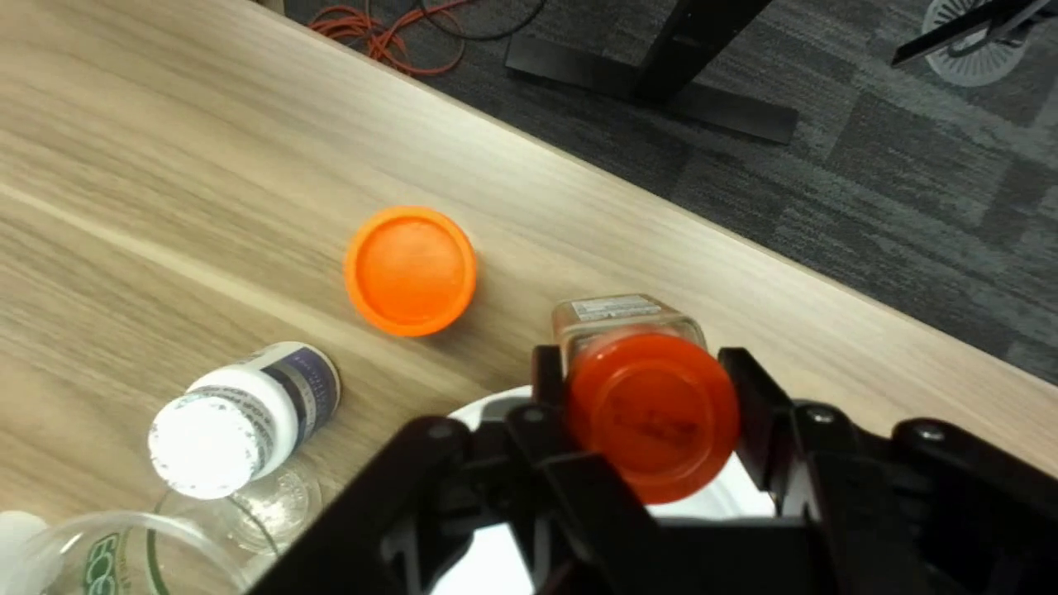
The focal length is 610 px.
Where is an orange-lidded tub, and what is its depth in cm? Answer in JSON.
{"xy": [412, 270], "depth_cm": 24.0}
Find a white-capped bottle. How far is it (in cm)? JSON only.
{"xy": [248, 421], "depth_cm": 21.8}
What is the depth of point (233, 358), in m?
0.299
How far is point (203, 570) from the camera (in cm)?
31.4
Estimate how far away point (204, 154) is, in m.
0.286
